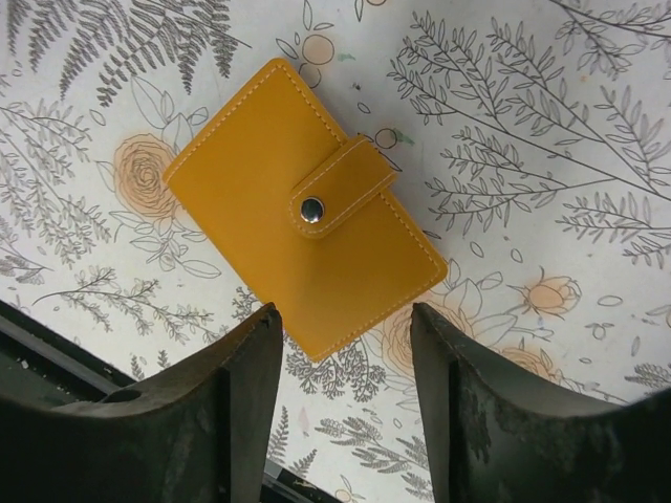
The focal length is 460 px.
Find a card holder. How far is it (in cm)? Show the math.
Position in the image: (280, 183)
Endpoints: (222, 109), (391, 312)
Size in the image = √((391 − 222)² + (312 − 109)²) = 264 px
Actual size ≈ 10.3 cm
Distance from the camera = focal length × actual size ÷ size in the image = 460 × 10.3 ÷ 264 = 17.9 cm
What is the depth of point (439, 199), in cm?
18.0
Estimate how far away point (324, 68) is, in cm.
17.6
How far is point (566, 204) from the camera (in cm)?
16.9
